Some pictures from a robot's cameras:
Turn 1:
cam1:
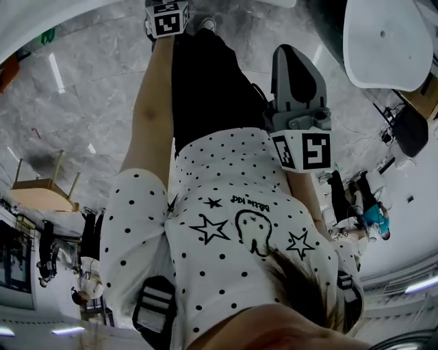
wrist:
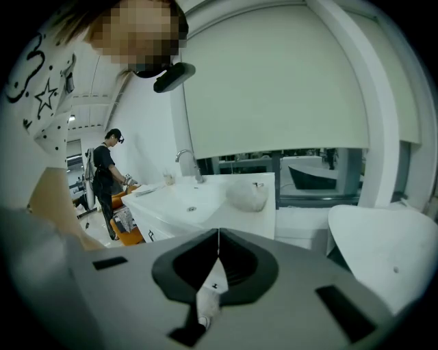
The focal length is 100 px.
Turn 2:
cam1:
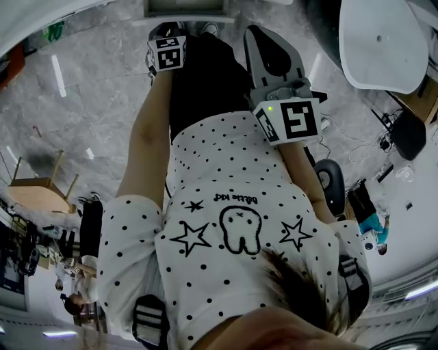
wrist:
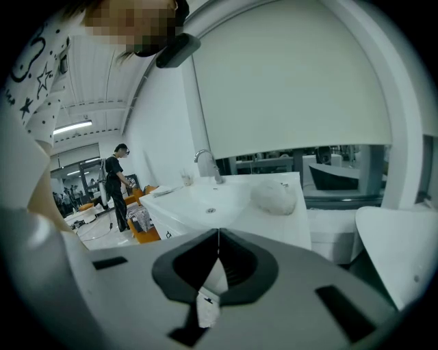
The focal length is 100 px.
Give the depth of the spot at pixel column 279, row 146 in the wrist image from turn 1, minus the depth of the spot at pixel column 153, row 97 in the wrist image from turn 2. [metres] -0.444 meters.
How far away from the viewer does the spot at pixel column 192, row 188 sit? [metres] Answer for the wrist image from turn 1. 0.740 meters.
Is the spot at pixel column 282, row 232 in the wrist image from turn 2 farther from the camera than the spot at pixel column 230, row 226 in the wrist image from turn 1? Nope.
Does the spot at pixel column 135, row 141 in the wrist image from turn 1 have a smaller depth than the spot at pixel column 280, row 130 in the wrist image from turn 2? Nope.
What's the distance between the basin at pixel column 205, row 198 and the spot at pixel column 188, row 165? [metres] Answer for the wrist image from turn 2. 0.412 meters.
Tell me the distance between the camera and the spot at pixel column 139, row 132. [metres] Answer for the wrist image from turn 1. 1.133 meters.
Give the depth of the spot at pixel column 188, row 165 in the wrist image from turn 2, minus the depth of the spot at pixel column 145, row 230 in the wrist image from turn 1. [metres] 0.385 meters.
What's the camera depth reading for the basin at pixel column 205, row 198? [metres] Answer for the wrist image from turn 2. 0.766 meters.
